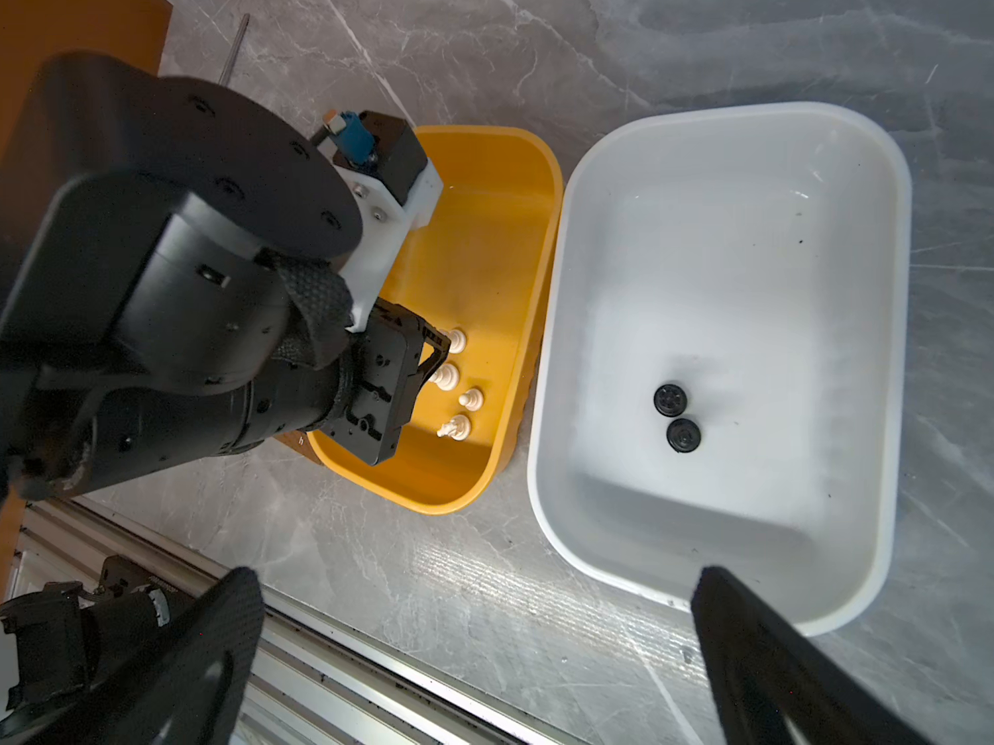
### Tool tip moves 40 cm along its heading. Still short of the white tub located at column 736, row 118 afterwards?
No.

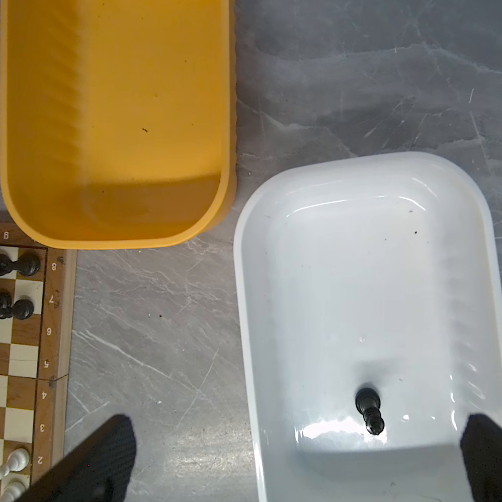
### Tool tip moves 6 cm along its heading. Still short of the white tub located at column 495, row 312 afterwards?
Yes.

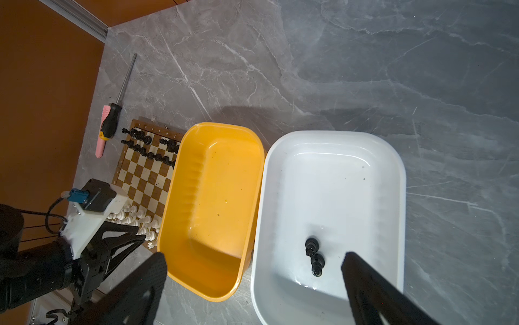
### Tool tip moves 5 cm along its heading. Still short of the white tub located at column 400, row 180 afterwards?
Yes.

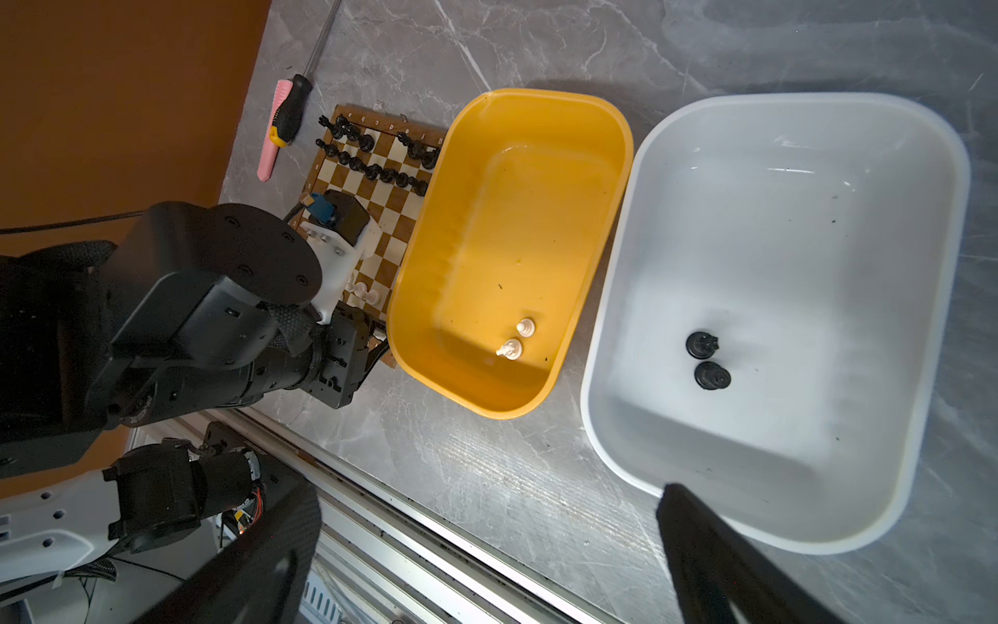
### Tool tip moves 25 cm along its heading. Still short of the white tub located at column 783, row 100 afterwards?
No.

